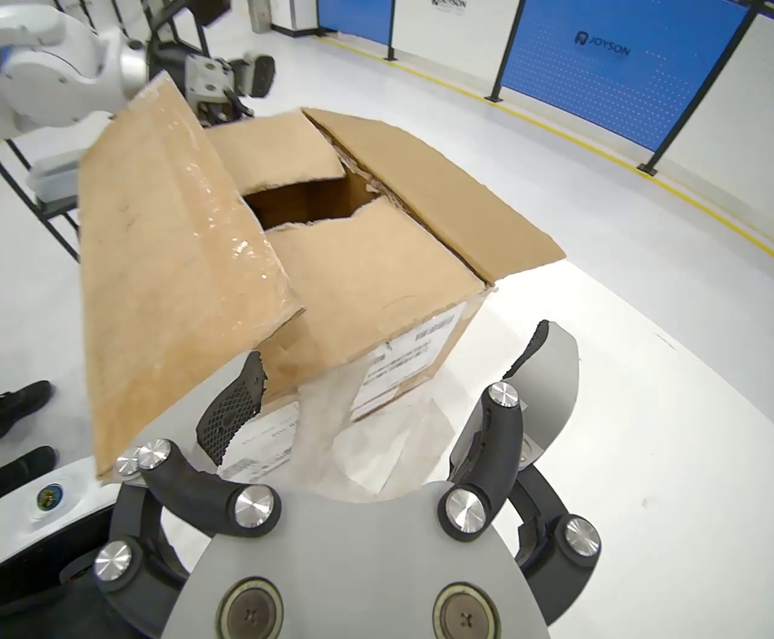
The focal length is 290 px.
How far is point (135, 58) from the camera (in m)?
0.284
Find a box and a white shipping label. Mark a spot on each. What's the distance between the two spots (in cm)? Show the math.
Box: pixel (358, 245), depth ≈ 21.5 cm
White shipping label: pixel (409, 353), depth ≈ 21.1 cm
Offset in the image plane ≈ 8.7 cm
Depth offset = 21.5 − 21.1 = 0.4 cm
Distance = √(offset in the image plane² + depth offset²) = √(8.7² + 0.4²) = 8.7 cm
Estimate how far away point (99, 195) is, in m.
0.231
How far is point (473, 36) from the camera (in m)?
2.437
